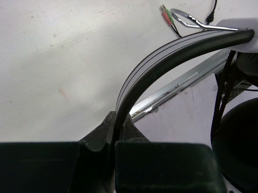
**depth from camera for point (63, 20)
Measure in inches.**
about 11.6 inches

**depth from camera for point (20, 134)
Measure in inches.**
about 11.5 inches

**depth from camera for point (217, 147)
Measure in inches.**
about 6.6 inches

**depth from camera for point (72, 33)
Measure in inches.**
about 11.9 inches

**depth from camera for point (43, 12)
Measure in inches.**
about 11.1 inches

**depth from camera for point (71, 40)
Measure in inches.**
about 12.0 inches

